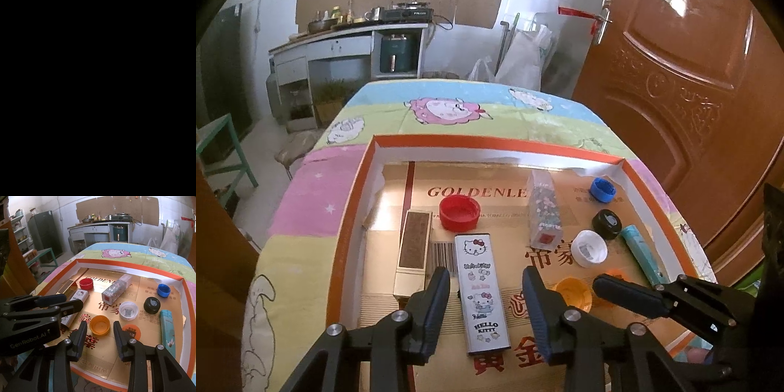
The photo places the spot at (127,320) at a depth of 13.5 cm.
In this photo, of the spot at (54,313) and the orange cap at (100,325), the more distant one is the orange cap at (100,325).
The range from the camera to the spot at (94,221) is 122.8 cm.
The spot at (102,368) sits 9.4 cm from the camera.
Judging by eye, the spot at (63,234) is 217.0 cm from the camera.
